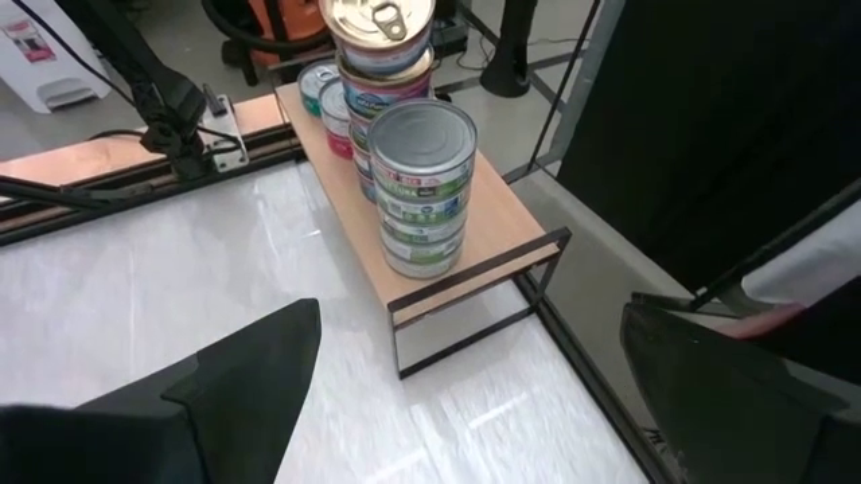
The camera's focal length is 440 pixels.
(1) How does the arm need to move the fingertips, in the gripper frame, to reach the round can located at [423, 133]? Use a full sentence.
Solution: The hand-frame displacement from the fingertips to the round can located at [423, 133] is 1.8 cm to the left, 1.7 cm up and 24.9 cm forward.
(2) Aligning with the tin located at [371, 92]. Lateral correction? Vertical correction? Use a full sentence.
Solution: For the TCP to aim directly at the tin located at [371, 92], the required in-plane correction is 6.2 cm to the left and 4.7 cm up.
(3) Would the hand remain short of the tin located at [371, 92] following a 40 cm forward move along its axis?
Solution: No
